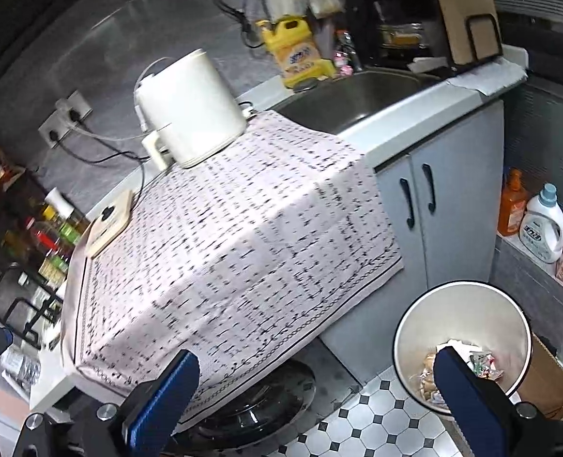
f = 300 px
<question>So how far away from us is the trash bin at (463, 316) in this picture in mm? A rough figure will do. Leave out the unit.</question>
<answer>510</answer>
<question>In this picture, how far from the camera is point (149, 266) in mm? A rough figure will do. Leave out the unit.</question>
<answer>505</answer>
<question>Would you say the scraps at (485, 364) or point (320, 362) is farther from the camera?</question>
<answer>point (320, 362)</answer>
